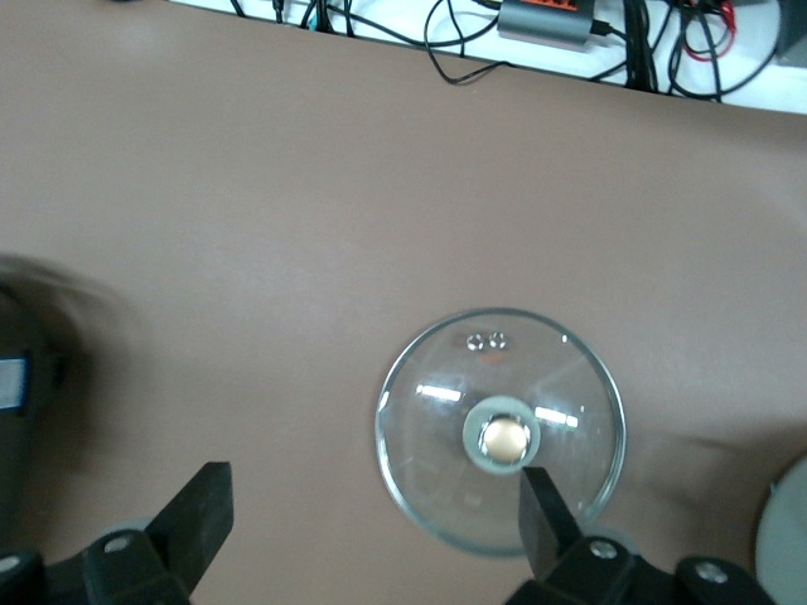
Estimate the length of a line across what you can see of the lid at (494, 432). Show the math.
Real span: about 24.3 cm
Edges: (389, 488), (608, 372)
Span in pixels = sqrt((608 - 389)^2 + (488 - 372)^2) = 248 px
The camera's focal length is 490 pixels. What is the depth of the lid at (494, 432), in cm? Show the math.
Depth = focal length * real span / span in pixels = 490 * 24.3 / 248 = 48.0 cm
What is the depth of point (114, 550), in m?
0.102
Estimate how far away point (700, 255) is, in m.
0.482
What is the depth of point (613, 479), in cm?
46.7
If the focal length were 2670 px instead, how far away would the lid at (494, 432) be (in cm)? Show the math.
Depth = focal length * real span / span in pixels = 2670 * 24.3 / 248 = 261.6 cm
